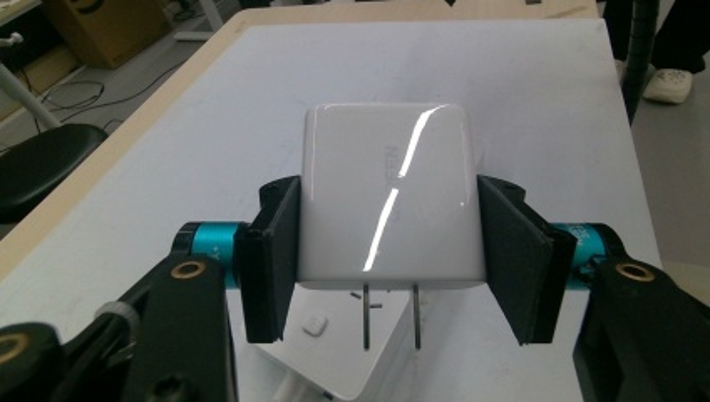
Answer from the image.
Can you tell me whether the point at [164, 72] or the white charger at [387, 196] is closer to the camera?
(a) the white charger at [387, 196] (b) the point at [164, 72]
(a)
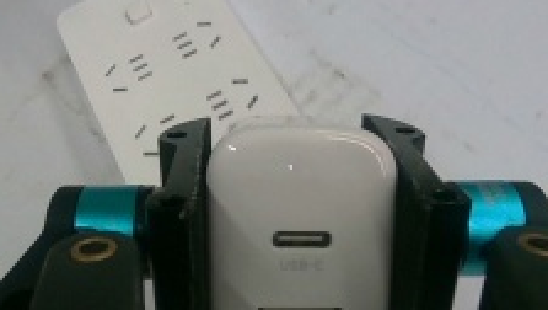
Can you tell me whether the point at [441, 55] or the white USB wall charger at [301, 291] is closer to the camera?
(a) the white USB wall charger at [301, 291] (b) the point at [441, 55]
(a)
